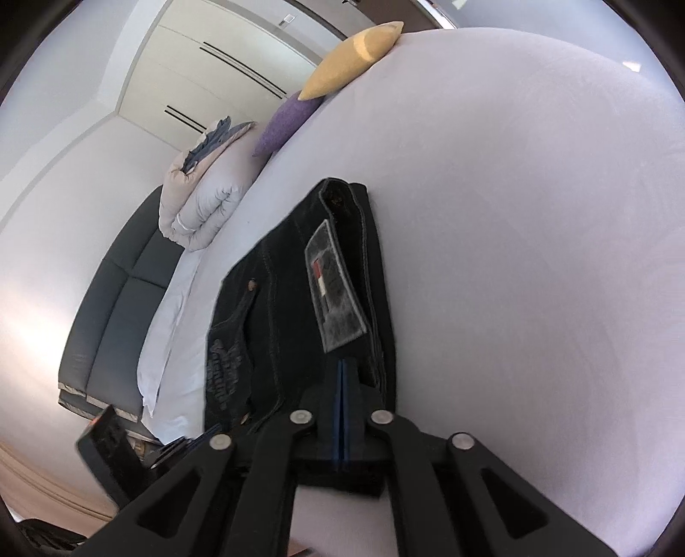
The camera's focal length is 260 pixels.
How far does the point at [357, 515] lie from the point of view of this shot?

10.4cm

How far is the point at [541, 310] from where the picture was taken?

8.7cm

Find the depth of the point at [534, 370].

8.1cm

Could you figure out which of the point at [469, 86] and the point at [135, 252] is farther away?

the point at [135, 252]

Quick one: depth of the point at [198, 259]?

134.6cm

Estimate depth: the point at [136, 366].

108.9cm

